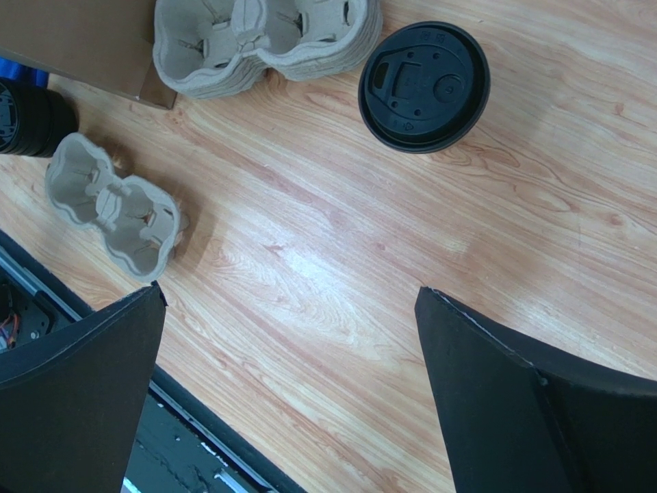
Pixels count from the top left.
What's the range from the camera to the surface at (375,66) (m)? 0.307
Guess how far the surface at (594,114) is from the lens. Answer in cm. 35.8
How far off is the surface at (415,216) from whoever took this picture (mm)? 408
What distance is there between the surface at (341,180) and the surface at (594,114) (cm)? 21.1
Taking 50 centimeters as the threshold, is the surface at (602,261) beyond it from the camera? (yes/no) No.
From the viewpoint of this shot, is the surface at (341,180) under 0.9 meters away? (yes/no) Yes.
